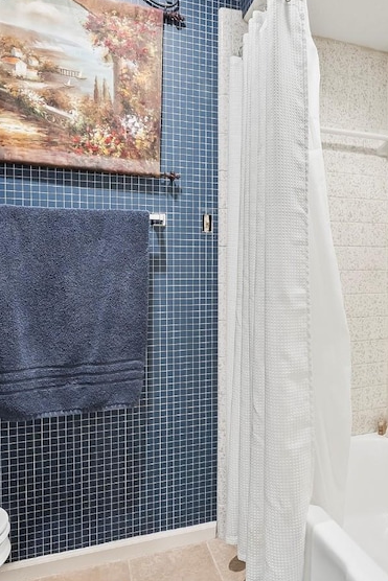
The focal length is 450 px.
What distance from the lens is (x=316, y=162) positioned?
1374 mm

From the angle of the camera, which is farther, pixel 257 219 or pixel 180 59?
pixel 180 59

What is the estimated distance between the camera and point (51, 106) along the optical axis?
1747 mm

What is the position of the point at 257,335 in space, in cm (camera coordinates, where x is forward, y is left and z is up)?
(146, -21, -15)

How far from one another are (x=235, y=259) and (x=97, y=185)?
610 mm

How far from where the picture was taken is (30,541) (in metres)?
1.78

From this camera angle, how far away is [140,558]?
186 cm

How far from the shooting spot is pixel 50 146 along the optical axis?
1750 mm

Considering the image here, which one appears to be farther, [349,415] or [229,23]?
[229,23]

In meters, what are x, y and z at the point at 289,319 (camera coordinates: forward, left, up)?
(1.34, -0.29, -0.09)

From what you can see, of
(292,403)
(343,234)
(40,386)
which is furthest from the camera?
(343,234)

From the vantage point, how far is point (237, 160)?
5.79ft

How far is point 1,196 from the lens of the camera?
1740 mm

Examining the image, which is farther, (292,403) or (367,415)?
(367,415)

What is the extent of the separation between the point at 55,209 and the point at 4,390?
66cm

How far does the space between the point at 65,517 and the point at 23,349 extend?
711 millimetres

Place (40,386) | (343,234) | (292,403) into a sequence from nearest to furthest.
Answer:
(292,403), (40,386), (343,234)

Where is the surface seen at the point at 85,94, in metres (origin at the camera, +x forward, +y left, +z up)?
(1.78, 0.40, 0.73)

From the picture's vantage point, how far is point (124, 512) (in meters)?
1.87

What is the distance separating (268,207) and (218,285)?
0.61 metres

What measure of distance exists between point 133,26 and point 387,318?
5.36 feet

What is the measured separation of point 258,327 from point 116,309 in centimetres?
58

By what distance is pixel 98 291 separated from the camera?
1728 mm
